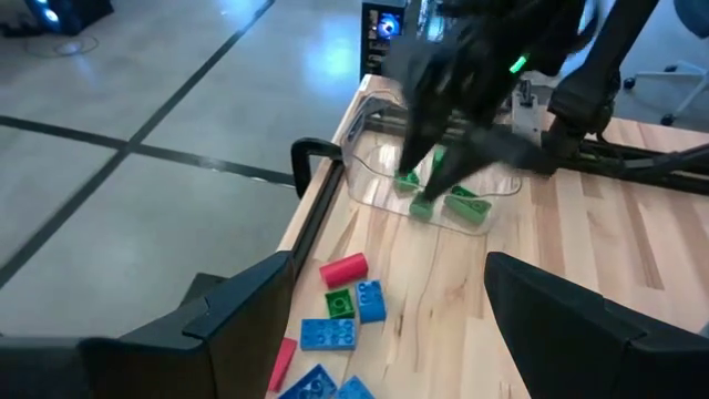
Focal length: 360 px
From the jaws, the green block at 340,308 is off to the left as seen in the photo.
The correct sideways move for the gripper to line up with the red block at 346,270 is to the left.
